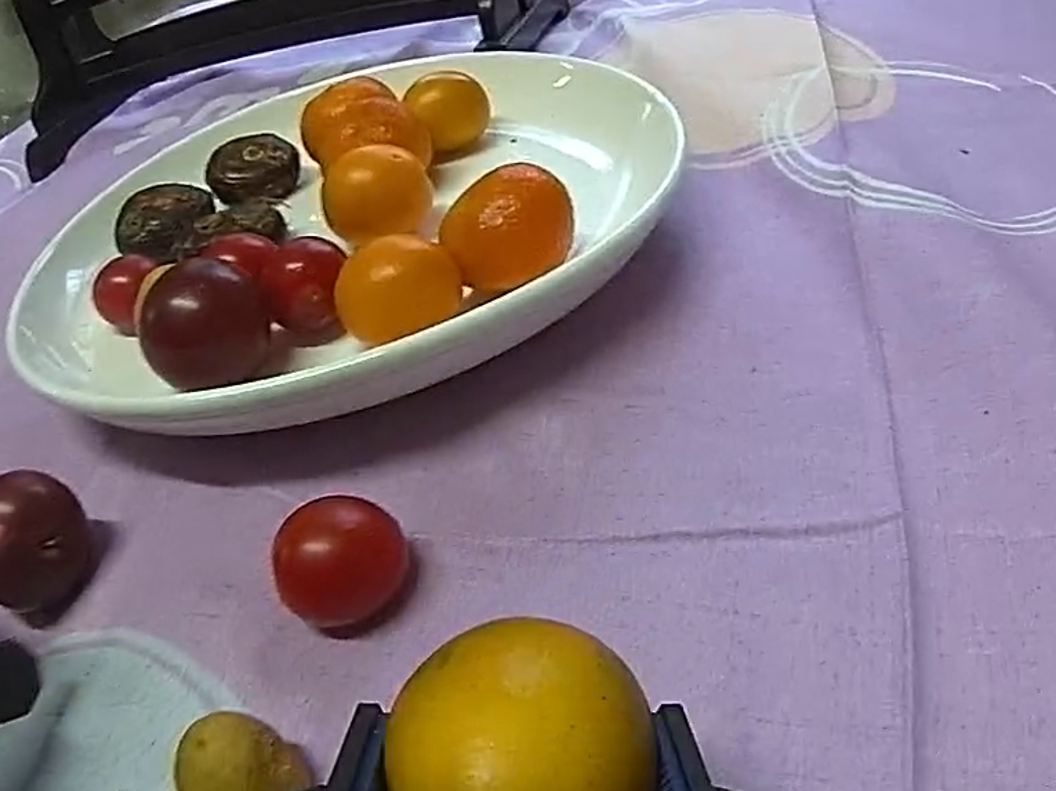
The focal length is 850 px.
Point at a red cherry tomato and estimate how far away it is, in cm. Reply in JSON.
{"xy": [337, 554], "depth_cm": 18.4}
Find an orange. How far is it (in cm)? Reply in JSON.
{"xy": [505, 231], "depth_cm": 23.2}
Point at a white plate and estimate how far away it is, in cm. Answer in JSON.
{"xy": [605, 130], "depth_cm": 31.0}
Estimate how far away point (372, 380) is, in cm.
20.7
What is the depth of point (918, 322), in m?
0.224
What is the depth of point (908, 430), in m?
0.201
